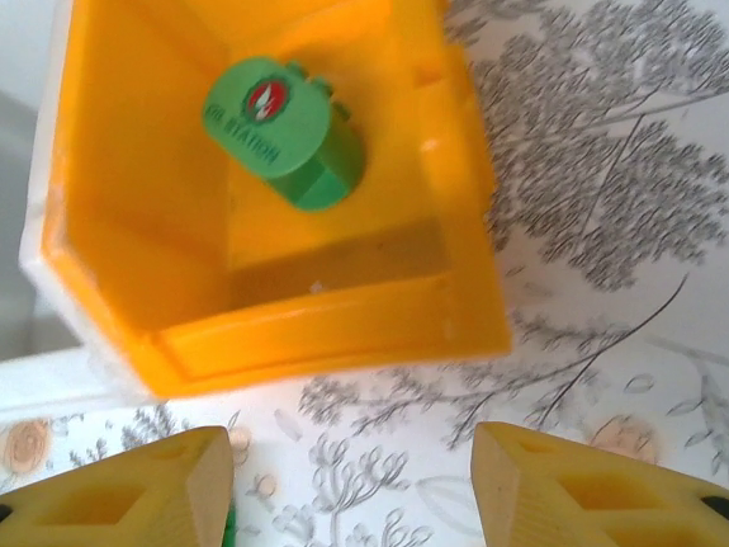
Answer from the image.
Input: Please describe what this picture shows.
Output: A green toy block marked with the word "STATION" rests inside an orange-yellow plastic container on a white surface with a grey plant pattern, with two yellow gripper fingers visible at the lower edge.
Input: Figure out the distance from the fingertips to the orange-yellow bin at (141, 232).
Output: 116 millimetres
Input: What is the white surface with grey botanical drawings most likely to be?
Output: A patterned table covering or surface
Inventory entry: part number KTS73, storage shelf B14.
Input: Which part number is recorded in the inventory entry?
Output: KTS73
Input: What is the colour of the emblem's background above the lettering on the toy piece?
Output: Red
